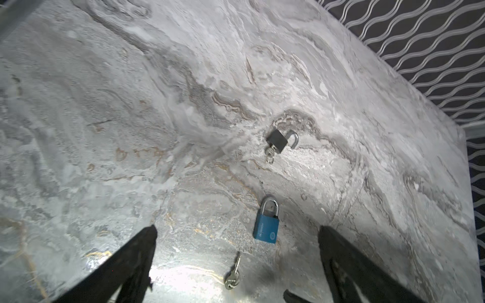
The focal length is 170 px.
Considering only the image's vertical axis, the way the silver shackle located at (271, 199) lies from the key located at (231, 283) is up.
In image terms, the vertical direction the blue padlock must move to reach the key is down.
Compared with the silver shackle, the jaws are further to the left in the image.
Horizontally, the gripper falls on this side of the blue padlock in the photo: left
